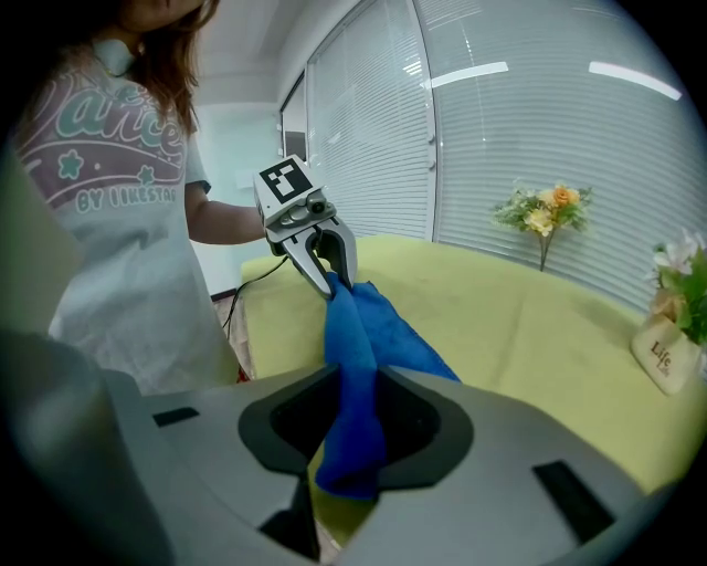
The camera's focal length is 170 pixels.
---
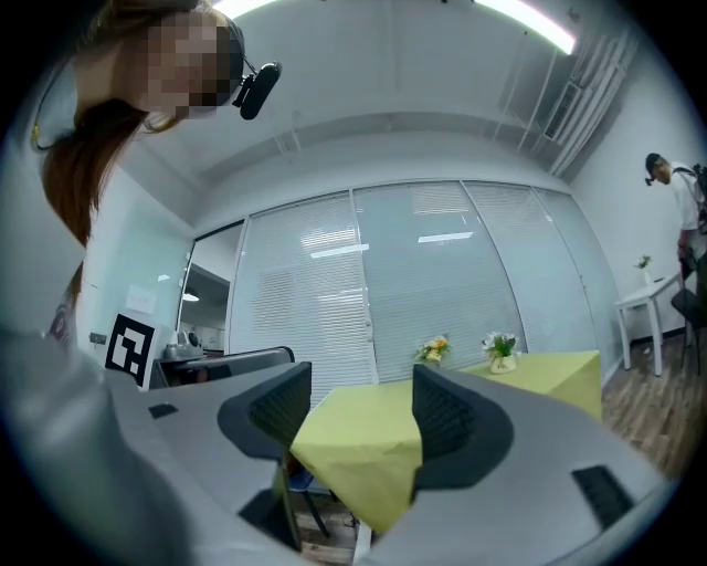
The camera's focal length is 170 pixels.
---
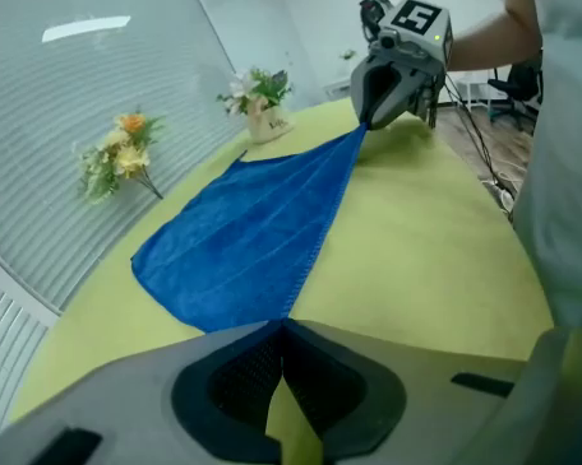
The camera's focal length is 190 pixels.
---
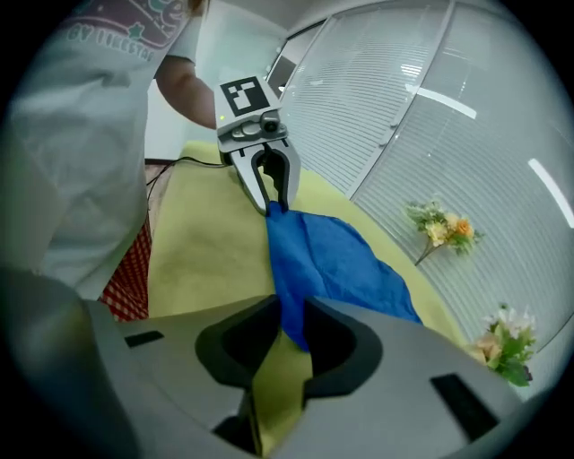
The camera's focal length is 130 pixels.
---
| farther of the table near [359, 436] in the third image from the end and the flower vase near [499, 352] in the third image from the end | The flower vase. |
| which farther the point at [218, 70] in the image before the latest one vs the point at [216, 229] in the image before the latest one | The point at [218, 70] in the image before the latest one. |
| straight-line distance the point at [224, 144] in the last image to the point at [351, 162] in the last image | 57.9 cm. |
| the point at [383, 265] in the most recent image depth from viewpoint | 20.8 cm. |
